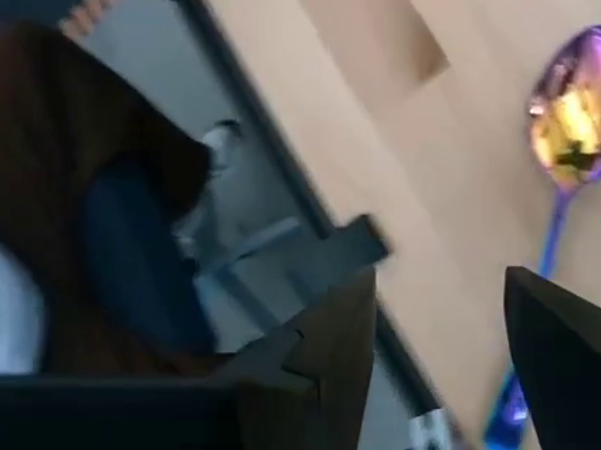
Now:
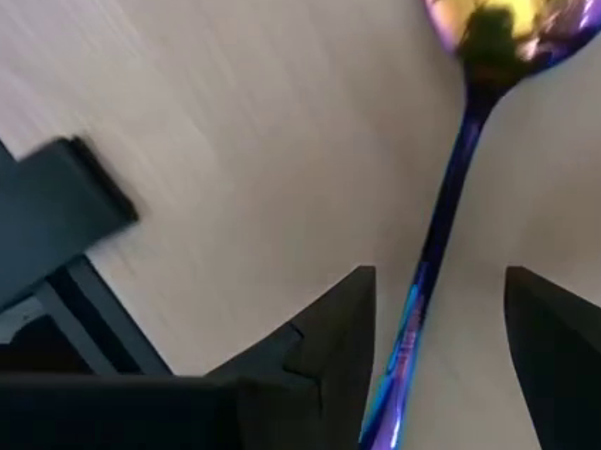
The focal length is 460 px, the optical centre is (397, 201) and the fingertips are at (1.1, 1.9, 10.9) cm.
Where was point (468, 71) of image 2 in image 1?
[556, 181]
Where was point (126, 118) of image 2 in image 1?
[390, 204]
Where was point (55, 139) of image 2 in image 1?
[360, 215]
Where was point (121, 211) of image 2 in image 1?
[386, 250]
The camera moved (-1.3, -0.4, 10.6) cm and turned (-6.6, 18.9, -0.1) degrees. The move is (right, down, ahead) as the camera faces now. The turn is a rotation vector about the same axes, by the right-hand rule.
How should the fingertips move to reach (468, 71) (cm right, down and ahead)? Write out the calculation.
Same point in image 1: (556, 181)
Lens distortion: small
With the camera's turn undone = (556, 181) rotated by (6.6, -18.9, 0.1) degrees = (399, 130)
Parallax in x = 399 − 468 = -69 px
Pixels from centre = 399 − 397 = 2 px
Depth = (focal length × move right − pixels from centre × move ahead) / parallax = (460 × (-1.3) − 2 × 10.6) / (-69) = (-598 − 21.2) / (-69) = -619.2 / (-69) = 9.0 cm
Right of the camera = (x − centre x) × depth / focal length = (468 − 397) × 9.0 / 460 = 1.4 cm
Down from the camera = (y − centre y) × depth / focal length = (71 − 201) × 9.0 / 460 = -2.5 cm
Offset = (right, down, depth) − fingertips = (1.4, -2.5, 9.0) − (1.1, 1.9, 10.9) = (0.3, -4.4, -1.9) cm
Between the fingers? no
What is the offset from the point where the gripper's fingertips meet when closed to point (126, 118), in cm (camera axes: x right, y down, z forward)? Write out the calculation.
Same point in image 1: (390, 204)
Lens distortion: small
With the camera's turn undone = (390, 204) rotated by (6.6, -18.9, 0.1) degrees = (231, 149)
Parallax in x = 231 − 126 = 105 px
Pixels from centre = 231 − 397 = -166 px
Depth = (focal length × move right − pixels from centre × move ahead) / parallax = (460 × (-1.3) − (-166) × 10.6) / 105 = (-598 − (-1759.6)) / 105 = 1161.6 / 105 = 11.1 cm
Right of the camera = (x − centre x) × depth / focal length = (126 − 397) × 11.1 / 460 = -6.5 cm
Down from the camera = (y − centre y) × depth / focal length = (118 − 201) × 11.1 / 460 = -2.0 cm
Offset = (right, down, depth) − fingertips = (-6.5, -2.0, 11.1) − (1.1, 1.9, 10.9) = (-7.6, -3.9, 0.2) cm
Between the fingers? no
